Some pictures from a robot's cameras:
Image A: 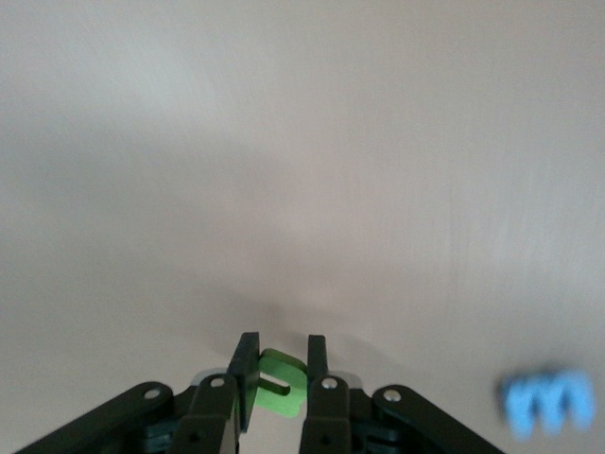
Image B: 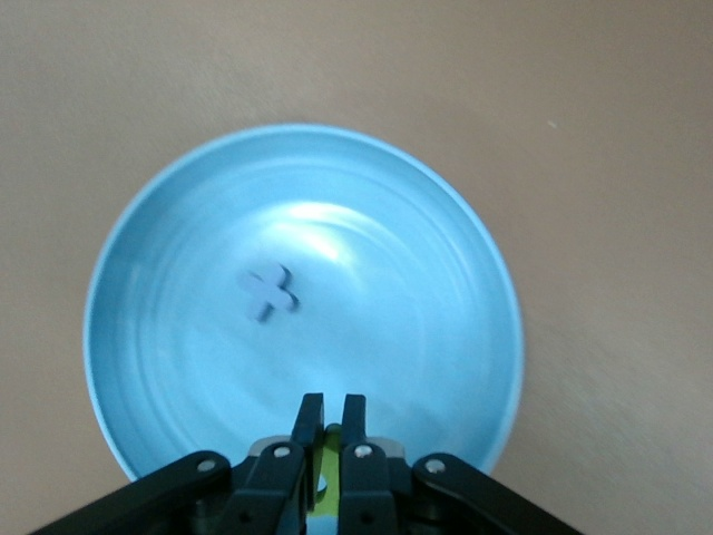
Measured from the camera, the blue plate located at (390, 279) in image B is 208 millimetres away.
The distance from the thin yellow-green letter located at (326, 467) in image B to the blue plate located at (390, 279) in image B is 91 millimetres.
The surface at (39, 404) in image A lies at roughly 206 millimetres from the camera.
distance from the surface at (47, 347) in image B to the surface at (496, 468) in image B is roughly 241 millimetres
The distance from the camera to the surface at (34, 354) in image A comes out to 203 millimetres.
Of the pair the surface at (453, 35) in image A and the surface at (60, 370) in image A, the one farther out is the surface at (60, 370) in image A.
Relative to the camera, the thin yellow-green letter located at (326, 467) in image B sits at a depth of 148 millimetres.
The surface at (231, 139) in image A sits 182 millimetres from the camera.
